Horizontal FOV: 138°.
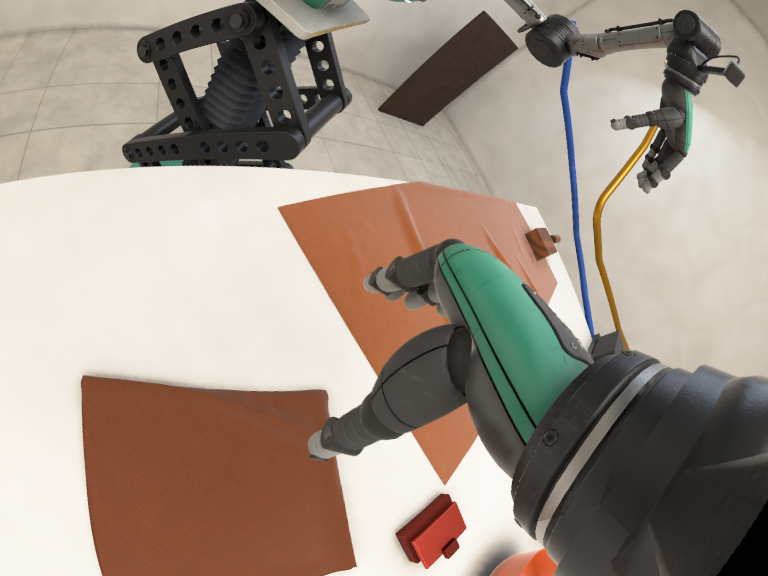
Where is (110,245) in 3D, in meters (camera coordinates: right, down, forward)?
(-0.255, -0.040, 0.220)

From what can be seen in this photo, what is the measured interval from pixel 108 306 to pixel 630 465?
328mm

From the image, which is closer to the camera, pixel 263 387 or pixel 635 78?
pixel 263 387

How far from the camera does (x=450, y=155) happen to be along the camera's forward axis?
2678mm

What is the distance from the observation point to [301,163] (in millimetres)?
1460

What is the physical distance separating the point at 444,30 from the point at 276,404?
284.5 cm

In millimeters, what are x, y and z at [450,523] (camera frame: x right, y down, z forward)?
(82, 290, 314)

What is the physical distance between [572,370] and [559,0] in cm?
341.1

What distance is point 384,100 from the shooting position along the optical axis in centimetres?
232.4

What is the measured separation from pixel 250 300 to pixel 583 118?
3.02 metres

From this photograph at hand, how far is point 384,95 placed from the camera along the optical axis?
7.770ft

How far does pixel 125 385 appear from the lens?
18.8 cm

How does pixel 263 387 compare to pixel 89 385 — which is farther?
pixel 263 387

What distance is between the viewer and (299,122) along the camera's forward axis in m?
0.43

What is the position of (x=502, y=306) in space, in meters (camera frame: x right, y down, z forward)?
(0.037, 0.006, 0.094)

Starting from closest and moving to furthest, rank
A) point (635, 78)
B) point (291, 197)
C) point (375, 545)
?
point (375, 545)
point (291, 197)
point (635, 78)

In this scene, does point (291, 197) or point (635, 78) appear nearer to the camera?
point (291, 197)

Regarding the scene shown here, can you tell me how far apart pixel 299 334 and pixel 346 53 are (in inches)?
97.37

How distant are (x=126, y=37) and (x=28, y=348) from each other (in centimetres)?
199.7

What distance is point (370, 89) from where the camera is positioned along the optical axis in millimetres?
2260

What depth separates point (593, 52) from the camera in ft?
1.21

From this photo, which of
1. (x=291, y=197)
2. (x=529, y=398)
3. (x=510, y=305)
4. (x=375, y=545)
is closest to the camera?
(x=529, y=398)

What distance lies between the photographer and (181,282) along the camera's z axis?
0.26 metres
